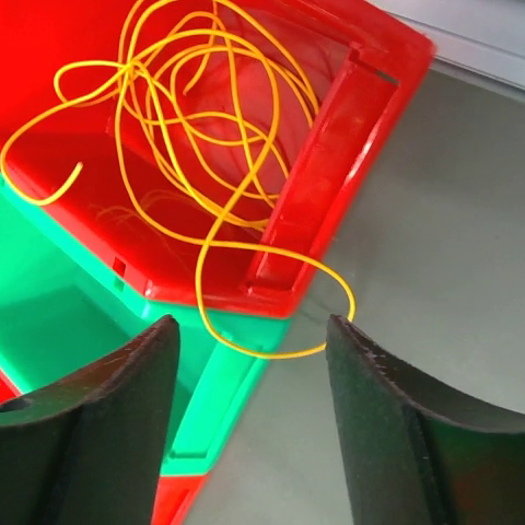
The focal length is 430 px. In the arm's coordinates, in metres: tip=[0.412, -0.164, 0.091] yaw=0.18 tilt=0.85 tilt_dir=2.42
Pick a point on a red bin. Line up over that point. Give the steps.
Red bin: pixel (364, 60)
Where the gripper would land: (341, 278)
Error right in the picture: about 0.024 m
Error up in the picture: about 0.086 m
Picture right, in the arm's axes = (cos(yaw), sin(yaw)) = (cos(0.18), sin(0.18)) = (0.984, 0.179)
Picture up, in the arm's axes = (-sin(yaw), cos(yaw)) = (-0.179, 0.984)
Move = error right * picture right + error up * picture up = 0.024 * (0.984, 0.179) + 0.086 * (-0.179, 0.984) = (0.008, 0.089) m
Goal = tip + move = (0.412, -0.164) + (0.008, 0.089) = (0.420, -0.075) m
Length of the move = sqrt(0.008^2 + 0.089^2) = 0.089 m
Lined up to begin with (within 0.02 m)? 0.089 >= 0.02, so no
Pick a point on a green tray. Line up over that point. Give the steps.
Green tray: pixel (46, 308)
Where the gripper would land: (341, 278)
Error right in the picture: about -0.198 m
Error up in the picture: about -0.045 m
Picture right, in the arm's axes = (cos(yaw), sin(yaw)) = (cos(0.18), sin(0.18)) = (0.984, 0.179)
Picture up, in the arm's axes = (-sin(yaw), cos(yaw)) = (-0.179, 0.984)
Move = error right * picture right + error up * picture up = -0.198 * (0.984, 0.179) + (-0.045) * (-0.179, 0.984) = (-0.187, -0.080) m
Goal = tip + move = (0.412, -0.164) + (-0.187, -0.080) = (0.225, -0.244) m
Length of the move = sqrt((-0.187)^2 + (-0.080)^2) = 0.203 m
Lined up to begin with (within 0.02 m)? 0.203 >= 0.02, so no
